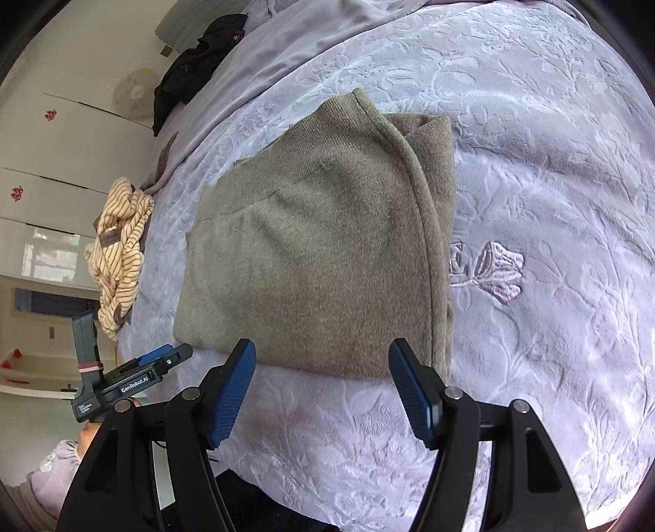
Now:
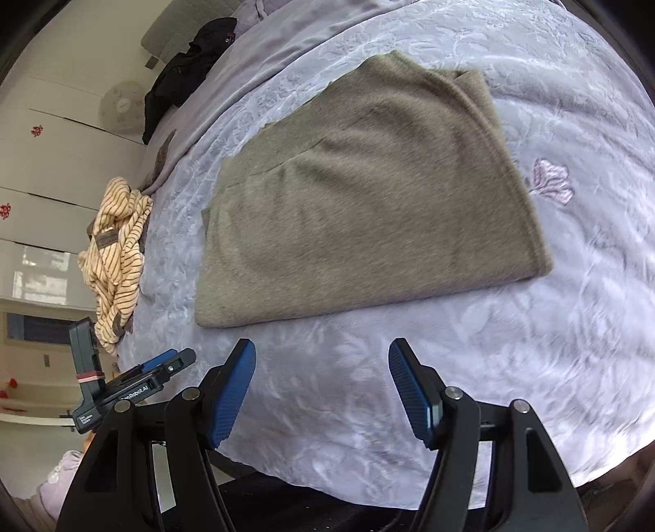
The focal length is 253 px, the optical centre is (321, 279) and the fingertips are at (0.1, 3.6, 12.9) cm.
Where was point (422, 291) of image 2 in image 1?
[320, 370]
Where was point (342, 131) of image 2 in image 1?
[292, 185]
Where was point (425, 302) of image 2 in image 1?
[326, 377]
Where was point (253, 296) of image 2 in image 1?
[214, 328]
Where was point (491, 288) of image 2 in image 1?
[384, 380]
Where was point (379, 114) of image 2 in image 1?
[326, 172]
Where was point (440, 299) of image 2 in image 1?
[338, 378]
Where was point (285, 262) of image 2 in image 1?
[236, 307]
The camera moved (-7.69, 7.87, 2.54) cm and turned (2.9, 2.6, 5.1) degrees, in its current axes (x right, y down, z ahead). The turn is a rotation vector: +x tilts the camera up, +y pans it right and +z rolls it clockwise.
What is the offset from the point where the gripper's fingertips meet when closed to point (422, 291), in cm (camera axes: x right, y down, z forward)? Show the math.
In image 1: (320, 370)
Lens distortion: small
Without the rotation = (320, 370) rotated by (-2.9, -2.6, -5.1) degrees = (317, 385)
Parallax in x = 317 − 422 = -105 px
Pixels from centre = 317 − 321 = -4 px
Depth = (focal length × move right − pixels from centre × move ahead) ÷ parallax = (253 × (-7.69) − (-4) × 2.54) ÷ (-105) = (-1945.57 − (-10.16)) ÷ (-105) = -1935.41 ÷ (-105) = 18.4 cm
Right of the camera ≈ 7.8 cm
Down from the camera ≈ 0.9 cm
Offset = (right, down, depth) − fingertips = (7.8, 0.9, 18.4) − (0.1, 3.6, 12.9) = (7.7, -2.7, 5.5) cm
If I closed now, would that point be between the fingertips? no
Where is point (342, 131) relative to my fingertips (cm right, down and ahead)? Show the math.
In image 1: (292, 185)
Lens distortion: too large to triangulate
Estimated depth ≈ 25.4 cm
Right of the camera ≈ 2.3 cm
Down from the camera ≈ -17.1 cm
Offset = (right, down, depth) − fingertips = (2.3, -17.1, 25.4) − (0.1, 3.6, 12.9) = (2.2, -20.7, 12.5) cm
If I closed now, would that point be between the fingertips? no
